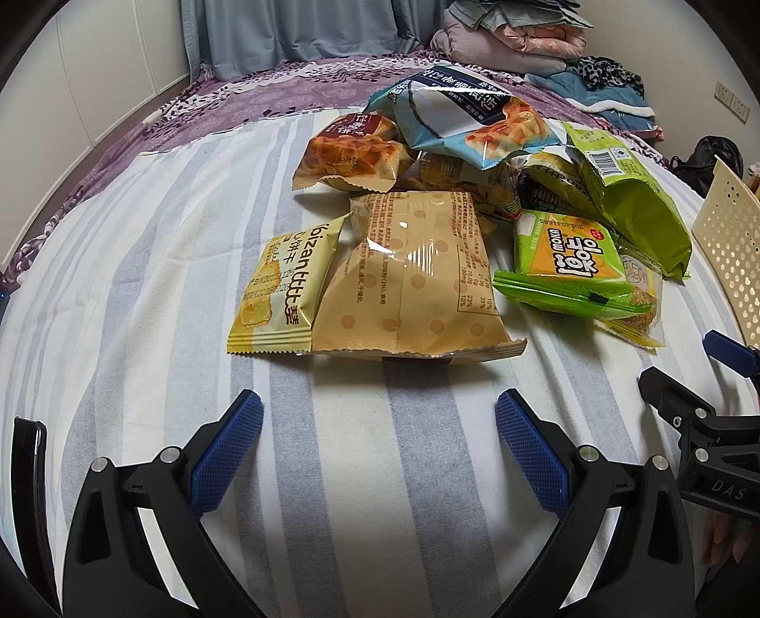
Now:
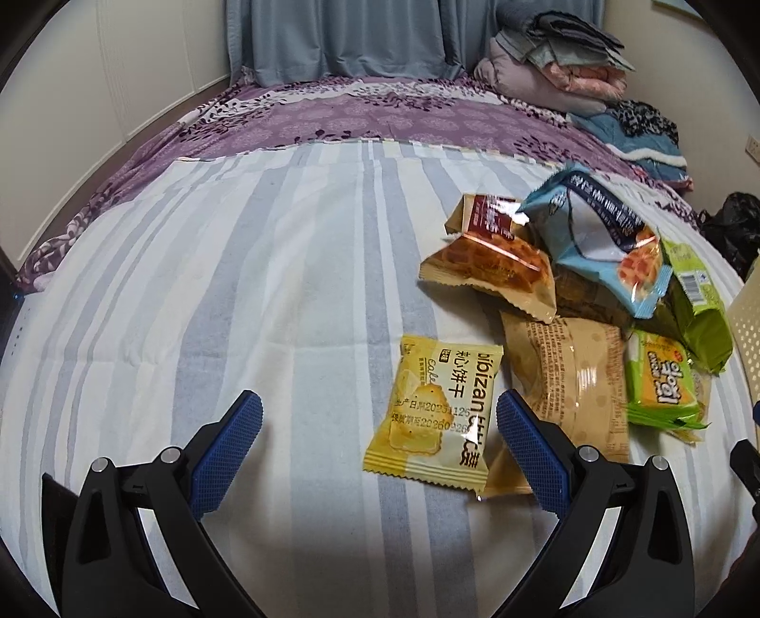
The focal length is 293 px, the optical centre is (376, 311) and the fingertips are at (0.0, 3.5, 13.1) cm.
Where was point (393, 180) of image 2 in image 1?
[306, 130]
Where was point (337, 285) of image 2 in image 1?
[229, 211]
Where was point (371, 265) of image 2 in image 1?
[262, 193]
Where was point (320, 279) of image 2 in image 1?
[218, 210]
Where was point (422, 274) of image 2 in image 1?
[293, 186]
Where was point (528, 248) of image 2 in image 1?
[378, 140]
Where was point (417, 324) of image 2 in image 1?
[286, 227]
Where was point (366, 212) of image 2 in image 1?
[271, 155]
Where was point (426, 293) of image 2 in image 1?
[300, 203]
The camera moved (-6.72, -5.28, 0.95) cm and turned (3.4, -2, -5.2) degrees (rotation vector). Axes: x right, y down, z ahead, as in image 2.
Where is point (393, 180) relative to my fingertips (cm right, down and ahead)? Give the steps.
Same point in image 1: (306, 130)
Lens distortion: too large to triangulate
Estimated depth ≈ 27.9 cm
Right of the camera ≈ 1.7 cm
Down from the camera ≈ -13.4 cm
From the fingertips = (right, down, depth) − fingertips = (1.7, -13.4, 27.9) − (0.0, 3.5, 13.1) = (1.7, -16.9, 14.8) cm
Between the fingers? no
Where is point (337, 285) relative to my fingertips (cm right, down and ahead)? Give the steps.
Same point in image 1: (229, 211)
Lens distortion: too large to triangulate
Estimated depth ≈ 17.9 cm
Right of the camera = (x − centre x) × depth ÷ focal length = (337 − 376) × 17.9 ÷ 293 = -2.4 cm
Down from the camera = (y − centre y) × depth ÷ focal length = (285 − 311) × 17.9 ÷ 293 = -1.6 cm
From the fingertips = (right, down, depth) − fingertips = (-2.4, -1.6, 17.9) − (0.0, 3.5, 13.1) = (-2.4, -5.1, 4.8) cm
Between the fingers? no
